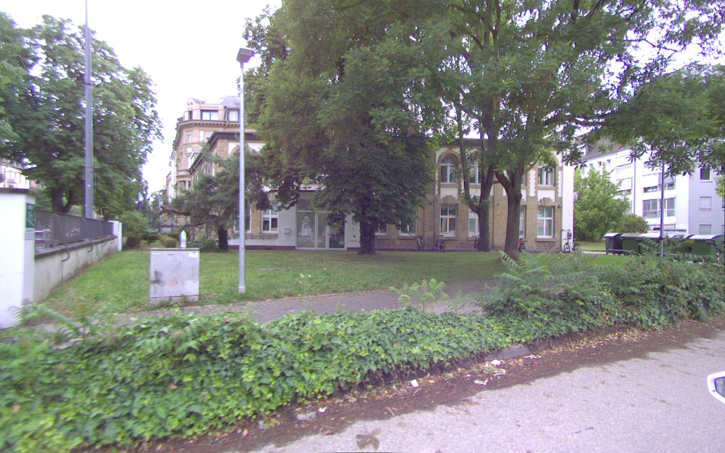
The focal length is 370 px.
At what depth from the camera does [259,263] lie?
42.8ft

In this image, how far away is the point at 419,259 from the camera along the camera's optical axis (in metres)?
13.9

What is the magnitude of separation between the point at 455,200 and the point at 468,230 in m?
2.39

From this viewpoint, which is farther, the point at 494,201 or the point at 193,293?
the point at 494,201

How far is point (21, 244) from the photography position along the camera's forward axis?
524 centimetres

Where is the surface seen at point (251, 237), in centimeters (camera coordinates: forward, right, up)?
(2433, -744, -53)

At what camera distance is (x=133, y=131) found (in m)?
24.8

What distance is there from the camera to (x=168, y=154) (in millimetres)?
77492

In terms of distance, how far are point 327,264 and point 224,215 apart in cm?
924

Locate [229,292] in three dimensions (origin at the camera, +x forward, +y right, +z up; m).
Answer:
(7.24, -2.65, -1.18)

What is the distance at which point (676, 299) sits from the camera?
664 centimetres

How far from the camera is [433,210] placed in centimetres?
2656

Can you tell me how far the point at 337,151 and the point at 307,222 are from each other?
15.7 m

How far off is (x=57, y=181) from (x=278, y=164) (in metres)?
16.4

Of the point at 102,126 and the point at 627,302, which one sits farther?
the point at 102,126

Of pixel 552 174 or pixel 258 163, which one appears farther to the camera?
pixel 552 174

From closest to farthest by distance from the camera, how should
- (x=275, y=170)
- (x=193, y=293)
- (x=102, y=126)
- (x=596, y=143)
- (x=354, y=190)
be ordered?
(x=193, y=293) < (x=354, y=190) < (x=596, y=143) < (x=275, y=170) < (x=102, y=126)

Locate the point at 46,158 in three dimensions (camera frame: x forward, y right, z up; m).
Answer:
(23.72, -20.33, 4.34)

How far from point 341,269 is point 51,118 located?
24.0 meters

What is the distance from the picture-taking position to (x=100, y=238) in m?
14.8

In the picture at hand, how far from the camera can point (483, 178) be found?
21.0 metres

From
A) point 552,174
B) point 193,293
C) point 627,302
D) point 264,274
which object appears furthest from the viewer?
point 552,174

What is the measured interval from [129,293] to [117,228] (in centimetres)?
2004
